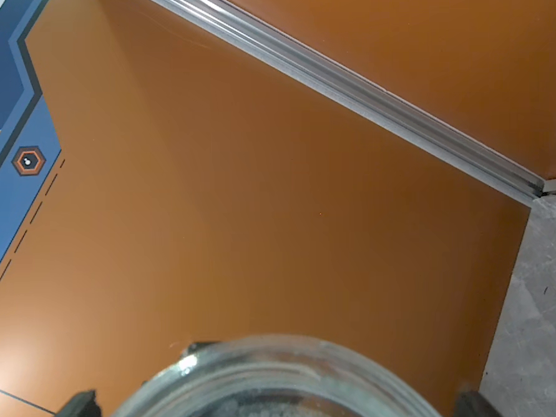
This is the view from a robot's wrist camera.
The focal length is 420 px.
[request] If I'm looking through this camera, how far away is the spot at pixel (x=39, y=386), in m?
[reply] Somewhere near 0.626m.
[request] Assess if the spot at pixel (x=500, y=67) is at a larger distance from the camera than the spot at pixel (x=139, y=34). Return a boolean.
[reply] False
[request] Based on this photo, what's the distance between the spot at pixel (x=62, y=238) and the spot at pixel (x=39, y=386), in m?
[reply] Estimated: 0.199m.
